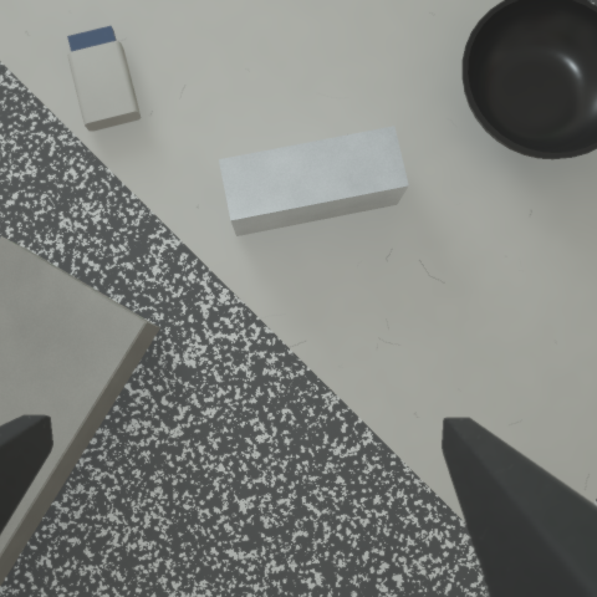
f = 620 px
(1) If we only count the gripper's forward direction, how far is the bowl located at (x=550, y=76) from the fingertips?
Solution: approximately 23.8 centimeters
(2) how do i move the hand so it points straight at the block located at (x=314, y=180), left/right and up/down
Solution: 1.6 centimeters to the right, 3.8 centimeters up
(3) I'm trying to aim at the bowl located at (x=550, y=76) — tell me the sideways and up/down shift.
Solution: 14.3 centimeters to the right, 9.0 centimeters up
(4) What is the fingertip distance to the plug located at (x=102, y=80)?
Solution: approximately 25.7 centimeters
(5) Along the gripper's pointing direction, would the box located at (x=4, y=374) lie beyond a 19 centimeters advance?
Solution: no
